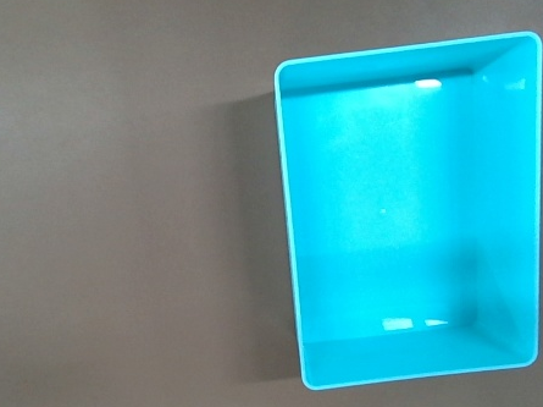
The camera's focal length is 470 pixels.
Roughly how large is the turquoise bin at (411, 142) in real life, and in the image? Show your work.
Actual size ≈ 31.9 cm
Edge pixels: (406, 46), (436, 374)
Size in pixels = √((436 - 406)² + (374 - 46)²) = 329 px
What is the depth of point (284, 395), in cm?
59.3
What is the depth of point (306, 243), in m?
0.555
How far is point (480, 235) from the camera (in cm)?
54.2
